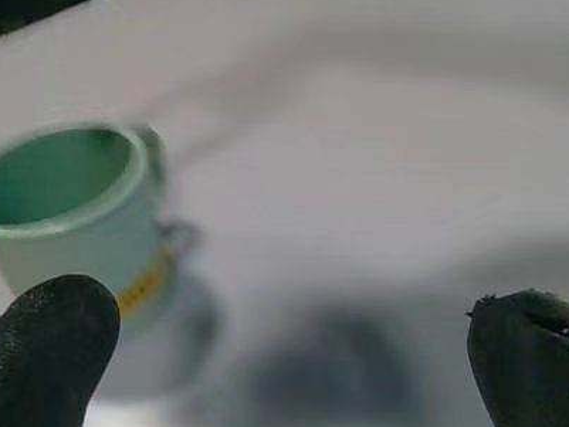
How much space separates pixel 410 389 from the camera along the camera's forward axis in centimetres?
24.8

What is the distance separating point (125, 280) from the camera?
0.808 ft

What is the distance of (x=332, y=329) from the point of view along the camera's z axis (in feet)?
0.903

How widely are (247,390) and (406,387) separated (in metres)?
0.070

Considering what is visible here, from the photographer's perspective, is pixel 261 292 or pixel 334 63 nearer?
pixel 261 292

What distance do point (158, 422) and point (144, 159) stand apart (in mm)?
114

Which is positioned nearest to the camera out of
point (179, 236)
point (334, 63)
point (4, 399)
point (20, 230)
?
point (4, 399)

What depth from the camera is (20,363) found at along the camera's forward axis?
67 millimetres

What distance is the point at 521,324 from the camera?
0.087 m

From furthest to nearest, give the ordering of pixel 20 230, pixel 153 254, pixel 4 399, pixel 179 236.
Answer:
pixel 179 236
pixel 153 254
pixel 20 230
pixel 4 399

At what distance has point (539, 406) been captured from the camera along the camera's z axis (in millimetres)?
81

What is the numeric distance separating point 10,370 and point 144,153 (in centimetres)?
18.5

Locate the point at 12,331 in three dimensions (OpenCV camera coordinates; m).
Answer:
(-0.036, 0.015, 0.072)

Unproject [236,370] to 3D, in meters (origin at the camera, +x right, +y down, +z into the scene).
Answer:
(-0.022, 0.073, 0.262)

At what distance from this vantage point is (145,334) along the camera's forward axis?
11.00 inches

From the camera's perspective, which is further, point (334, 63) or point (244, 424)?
point (334, 63)

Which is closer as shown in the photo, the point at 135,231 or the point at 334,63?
the point at 135,231

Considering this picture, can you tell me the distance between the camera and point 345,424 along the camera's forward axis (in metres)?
0.238

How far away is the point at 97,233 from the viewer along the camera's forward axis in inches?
8.74

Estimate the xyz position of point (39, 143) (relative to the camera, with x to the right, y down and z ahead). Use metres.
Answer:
(-0.113, -0.032, 0.261)

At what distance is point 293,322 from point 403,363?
0.056 metres

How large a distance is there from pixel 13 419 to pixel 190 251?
262mm

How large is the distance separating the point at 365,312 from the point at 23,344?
0.744 ft
